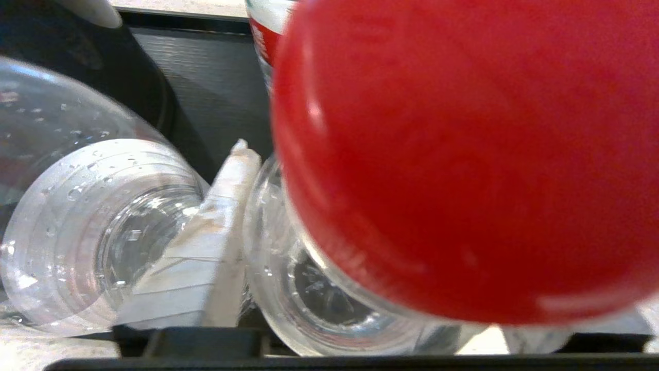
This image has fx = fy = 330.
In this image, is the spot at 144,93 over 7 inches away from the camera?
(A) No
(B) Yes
B
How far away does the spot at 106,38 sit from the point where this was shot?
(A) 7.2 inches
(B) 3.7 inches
A
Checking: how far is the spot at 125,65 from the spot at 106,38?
0.7 inches
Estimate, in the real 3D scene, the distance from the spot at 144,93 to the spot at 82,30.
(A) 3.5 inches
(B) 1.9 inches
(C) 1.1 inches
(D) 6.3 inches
B
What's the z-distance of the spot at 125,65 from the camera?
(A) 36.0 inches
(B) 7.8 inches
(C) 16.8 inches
B
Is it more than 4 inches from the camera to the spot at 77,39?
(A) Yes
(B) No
A
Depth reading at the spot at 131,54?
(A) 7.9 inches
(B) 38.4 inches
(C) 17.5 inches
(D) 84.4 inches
A
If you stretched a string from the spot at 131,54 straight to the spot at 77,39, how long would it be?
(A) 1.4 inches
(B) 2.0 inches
A
